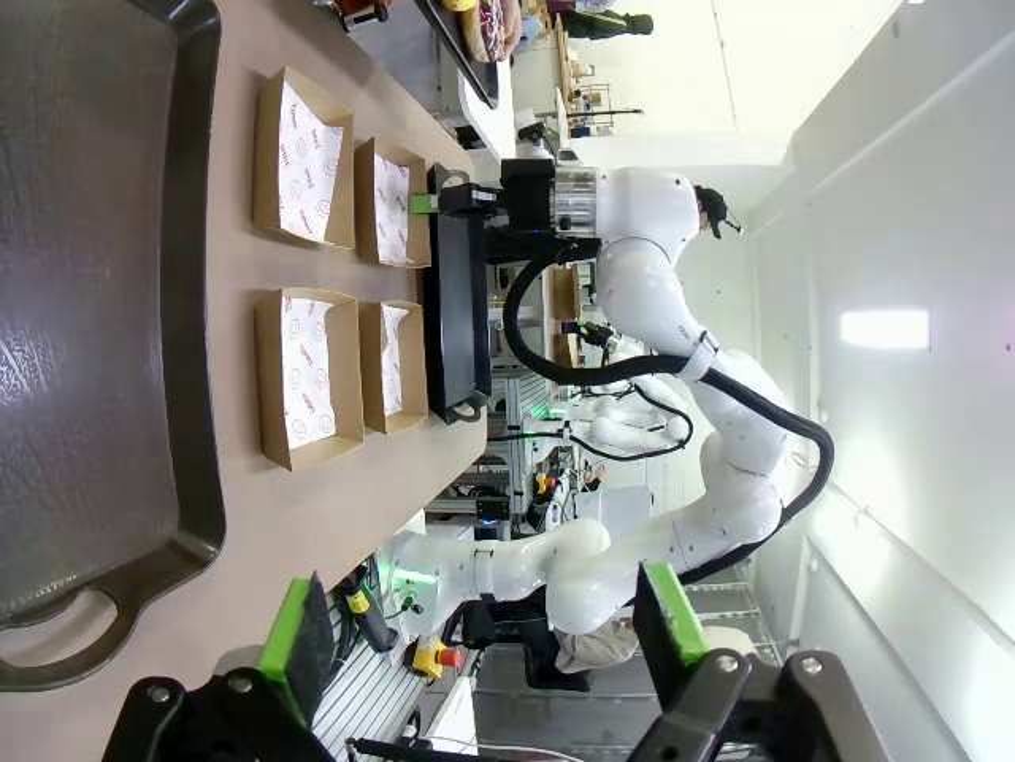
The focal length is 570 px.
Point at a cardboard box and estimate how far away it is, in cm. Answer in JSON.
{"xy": [343, 316], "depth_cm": 53.3}
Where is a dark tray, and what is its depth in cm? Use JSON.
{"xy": [111, 492], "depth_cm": 27.0}
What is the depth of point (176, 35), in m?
0.295
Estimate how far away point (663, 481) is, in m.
3.992
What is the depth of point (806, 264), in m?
3.670
